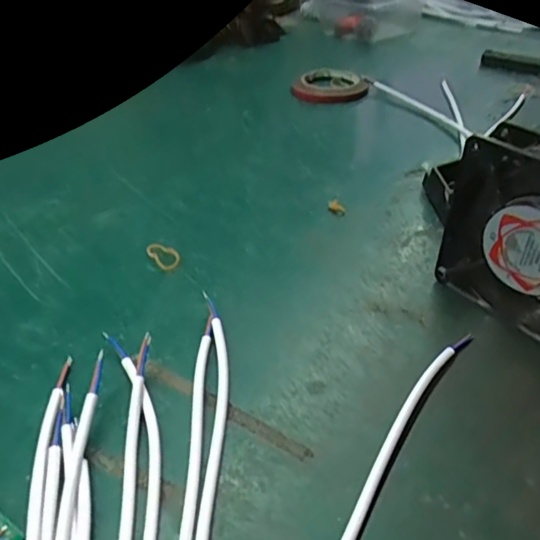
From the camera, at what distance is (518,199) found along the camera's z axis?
34.0cm

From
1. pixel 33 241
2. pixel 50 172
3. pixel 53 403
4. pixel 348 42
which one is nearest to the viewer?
pixel 53 403

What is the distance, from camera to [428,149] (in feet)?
1.918

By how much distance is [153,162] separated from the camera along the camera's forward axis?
588 millimetres

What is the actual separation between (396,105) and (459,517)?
57.9 centimetres

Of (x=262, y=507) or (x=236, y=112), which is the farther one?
(x=236, y=112)

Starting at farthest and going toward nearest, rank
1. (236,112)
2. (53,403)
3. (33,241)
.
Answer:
(236,112)
(33,241)
(53,403)

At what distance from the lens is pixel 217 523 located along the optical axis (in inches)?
10.20

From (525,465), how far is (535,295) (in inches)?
4.43

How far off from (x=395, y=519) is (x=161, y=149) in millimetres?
480

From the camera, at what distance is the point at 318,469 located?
0.930 feet

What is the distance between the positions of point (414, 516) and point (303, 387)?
9.7 centimetres

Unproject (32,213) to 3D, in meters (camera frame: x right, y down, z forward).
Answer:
(-0.225, -0.054, 0.499)

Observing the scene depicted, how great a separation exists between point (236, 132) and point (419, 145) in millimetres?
218

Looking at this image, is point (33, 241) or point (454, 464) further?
point (33, 241)

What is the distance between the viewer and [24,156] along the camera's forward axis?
606 mm

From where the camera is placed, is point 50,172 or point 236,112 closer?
point 50,172

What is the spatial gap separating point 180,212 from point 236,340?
0.180 meters

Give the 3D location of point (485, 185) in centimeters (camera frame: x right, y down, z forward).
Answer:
(14.2, -5.6, 34.6)

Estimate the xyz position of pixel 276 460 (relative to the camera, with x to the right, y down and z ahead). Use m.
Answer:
(0.003, 0.104, 0.288)

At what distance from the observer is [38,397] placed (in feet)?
1.055

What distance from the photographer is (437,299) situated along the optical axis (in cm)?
39.6

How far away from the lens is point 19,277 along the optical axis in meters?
0.418
